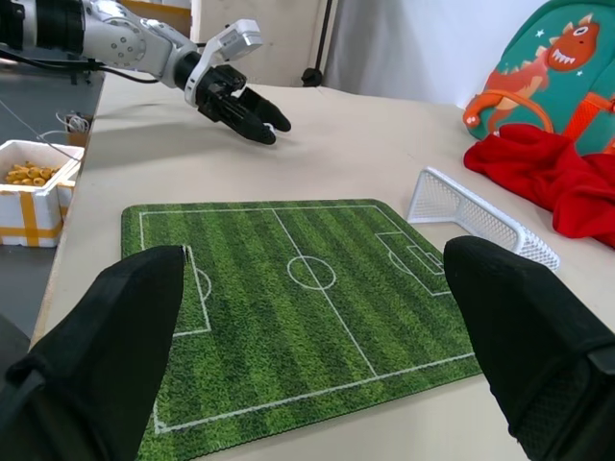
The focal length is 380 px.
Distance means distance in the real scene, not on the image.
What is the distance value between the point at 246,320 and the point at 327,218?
143 millimetres

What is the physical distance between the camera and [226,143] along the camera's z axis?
443 mm

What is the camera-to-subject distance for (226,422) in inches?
6.19

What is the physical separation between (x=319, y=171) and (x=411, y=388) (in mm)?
276

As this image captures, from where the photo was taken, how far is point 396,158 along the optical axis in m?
0.507

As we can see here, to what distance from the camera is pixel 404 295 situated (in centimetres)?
25.3

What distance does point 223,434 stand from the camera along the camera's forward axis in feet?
0.499

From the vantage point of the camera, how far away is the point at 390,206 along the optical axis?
0.374 meters

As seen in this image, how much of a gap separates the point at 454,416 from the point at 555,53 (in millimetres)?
655

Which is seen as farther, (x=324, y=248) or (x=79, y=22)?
(x=79, y=22)

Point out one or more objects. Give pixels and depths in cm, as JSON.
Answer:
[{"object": "white box", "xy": [34, 172], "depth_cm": 139.8}]

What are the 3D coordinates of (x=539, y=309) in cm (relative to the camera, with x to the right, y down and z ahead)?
(4.2, 1.4, 6.7)

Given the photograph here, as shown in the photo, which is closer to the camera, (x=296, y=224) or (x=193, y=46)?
(x=296, y=224)

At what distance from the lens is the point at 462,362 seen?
0.209 m

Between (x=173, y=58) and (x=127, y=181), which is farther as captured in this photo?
(x=173, y=58)

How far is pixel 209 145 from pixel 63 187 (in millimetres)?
1135

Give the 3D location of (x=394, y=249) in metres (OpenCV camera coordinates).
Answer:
(0.073, 0.016, 0.304)

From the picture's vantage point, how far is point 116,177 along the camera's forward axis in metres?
0.329
